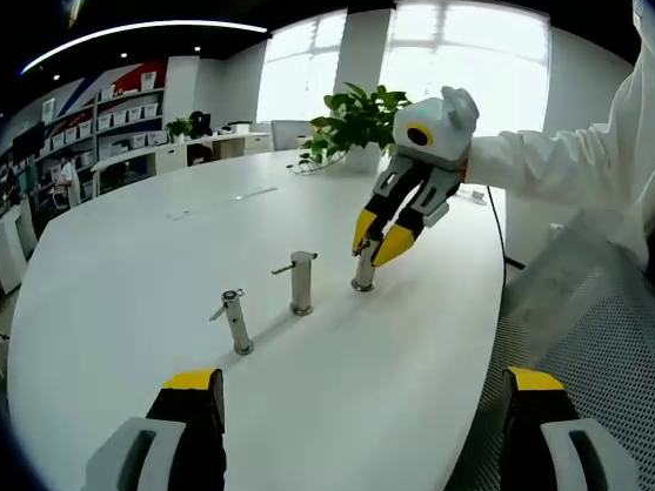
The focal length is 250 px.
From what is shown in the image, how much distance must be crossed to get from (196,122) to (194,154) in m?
0.507

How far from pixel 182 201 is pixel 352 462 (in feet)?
2.067

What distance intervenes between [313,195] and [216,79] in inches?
213.83

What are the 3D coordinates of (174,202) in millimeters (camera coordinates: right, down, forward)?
(-391, -114, 540)

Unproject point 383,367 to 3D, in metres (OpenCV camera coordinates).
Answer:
(0.048, 0.108, 0.198)

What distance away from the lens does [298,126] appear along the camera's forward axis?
1.716m

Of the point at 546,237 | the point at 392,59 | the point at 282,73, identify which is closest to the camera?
the point at 546,237

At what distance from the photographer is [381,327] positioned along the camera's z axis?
0.243m

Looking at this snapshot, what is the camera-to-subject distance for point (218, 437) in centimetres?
6.2

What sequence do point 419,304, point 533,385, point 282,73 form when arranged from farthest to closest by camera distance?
point 282,73 > point 419,304 > point 533,385

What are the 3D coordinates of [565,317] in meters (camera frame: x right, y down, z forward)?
(0.271, 0.078, 0.178)

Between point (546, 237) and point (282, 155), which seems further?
point (546, 237)

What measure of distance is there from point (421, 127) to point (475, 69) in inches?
99.20

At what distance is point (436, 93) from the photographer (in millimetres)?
1990

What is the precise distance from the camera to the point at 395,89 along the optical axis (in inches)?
88.03

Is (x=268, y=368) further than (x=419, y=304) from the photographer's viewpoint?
No

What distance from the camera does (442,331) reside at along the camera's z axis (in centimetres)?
23.8

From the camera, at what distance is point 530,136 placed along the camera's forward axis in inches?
8.57

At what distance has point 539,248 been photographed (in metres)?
1.734

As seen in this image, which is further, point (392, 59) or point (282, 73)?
point (282, 73)

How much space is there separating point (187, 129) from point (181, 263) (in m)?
3.184

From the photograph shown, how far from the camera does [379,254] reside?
240 millimetres

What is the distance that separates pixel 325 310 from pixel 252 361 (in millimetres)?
98
